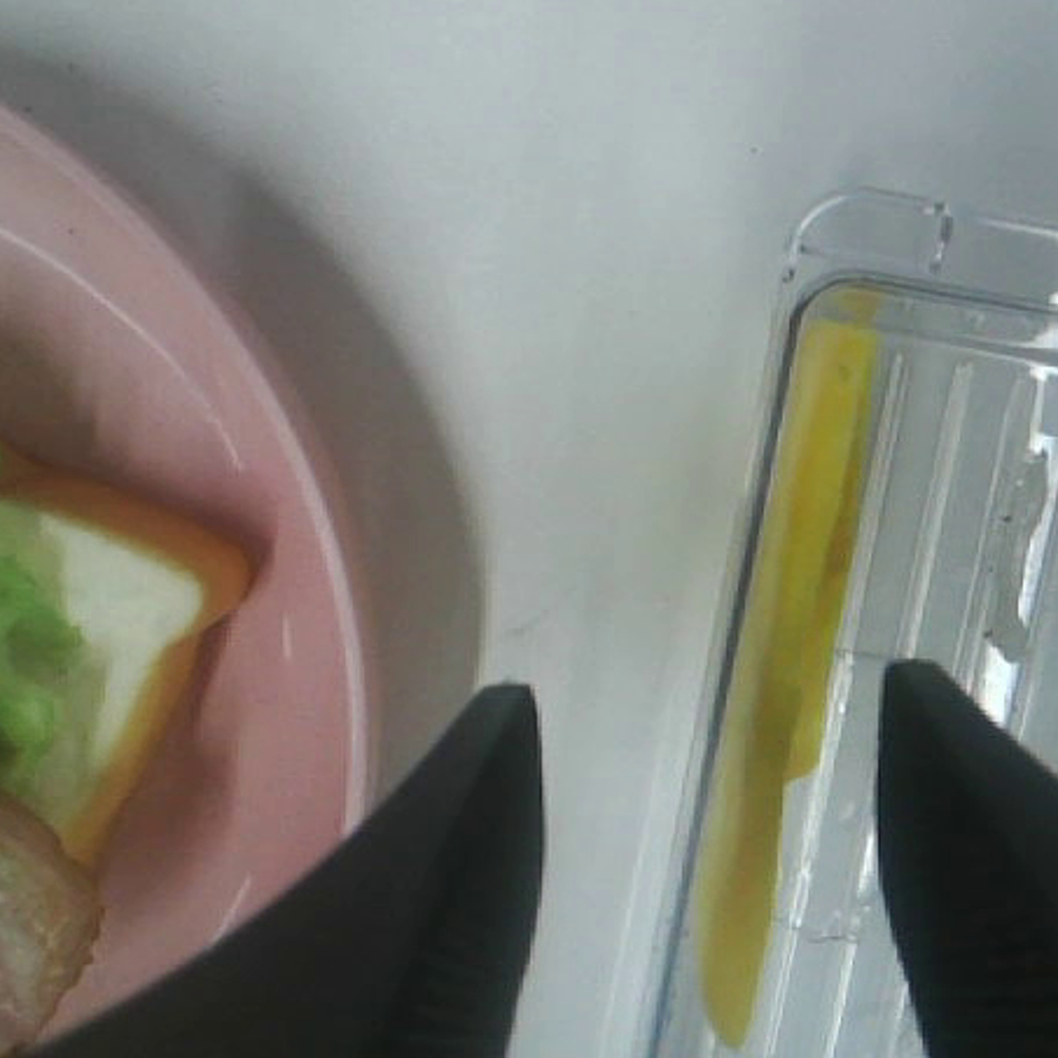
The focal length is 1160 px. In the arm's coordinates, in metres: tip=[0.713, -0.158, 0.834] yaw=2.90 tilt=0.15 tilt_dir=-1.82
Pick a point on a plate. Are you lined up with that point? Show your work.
Plate: pixel (89, 351)
Where the gripper would land: (677, 520)
Gap right in the image ≈ -0.097 m
Gap up in the image ≈ 0.031 m
Image right, in the arm's axes = (cos(yaw), sin(yaw)) = (cos(2.90), sin(2.90)) = (-0.971, 0.239)
Image up, in the arm's axes = (-sin(yaw), cos(yaw)) = (-0.239, -0.971)
Move = gap right × image right + gap up × image up = -0.097 × (-0.971, 0.239) + 0.031 × (-0.239, -0.971) = (0.087, -0.053) m
New position = tip + move = (0.713, -0.158) + (0.087, -0.053) = (0.800, -0.211) m
Distance to move = √(0.087² + (-0.053)²) = 0.102 m
Lined up (within 0.02 m)? 0.102 ≥ 0.02, so no
